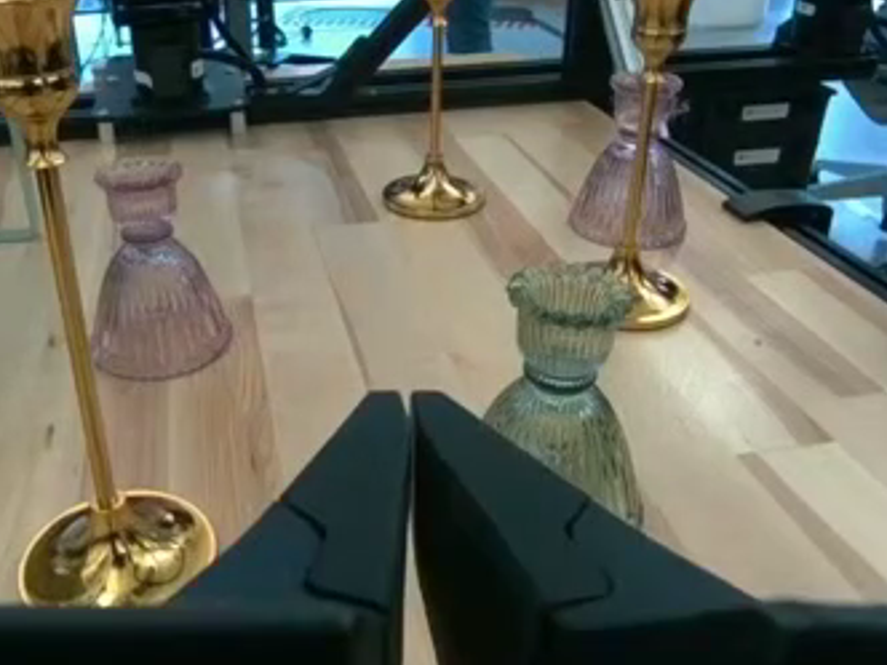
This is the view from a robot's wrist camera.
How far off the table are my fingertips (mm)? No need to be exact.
162 millimetres
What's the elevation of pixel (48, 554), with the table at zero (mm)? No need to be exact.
16 millimetres
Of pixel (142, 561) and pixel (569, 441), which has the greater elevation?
pixel (569, 441)
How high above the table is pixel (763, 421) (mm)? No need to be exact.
0 millimetres
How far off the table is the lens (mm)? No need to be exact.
232 millimetres
